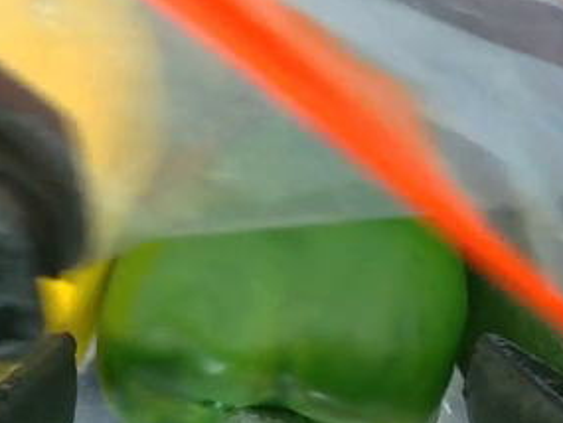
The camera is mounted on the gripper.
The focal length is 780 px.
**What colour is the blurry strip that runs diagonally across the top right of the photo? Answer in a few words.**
bright orange-red

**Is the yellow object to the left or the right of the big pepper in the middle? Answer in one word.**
left

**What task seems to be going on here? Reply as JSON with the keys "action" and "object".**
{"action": "handling or bagging", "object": "vegetables"}

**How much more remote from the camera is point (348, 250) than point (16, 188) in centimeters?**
about 9.7 centimetres

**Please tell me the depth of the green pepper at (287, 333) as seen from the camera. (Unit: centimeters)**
about 13.9 centimetres

